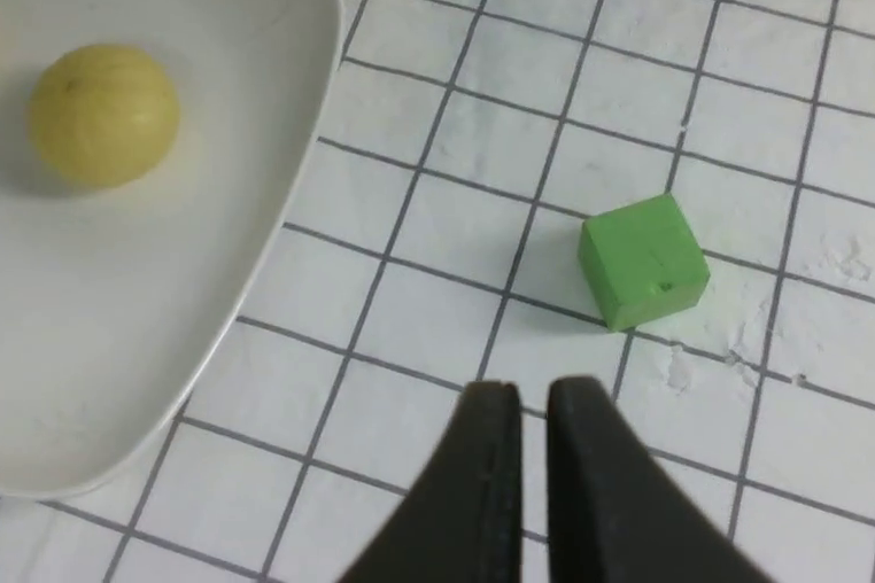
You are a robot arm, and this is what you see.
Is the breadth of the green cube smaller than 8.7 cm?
yes
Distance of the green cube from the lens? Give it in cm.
36.0 cm
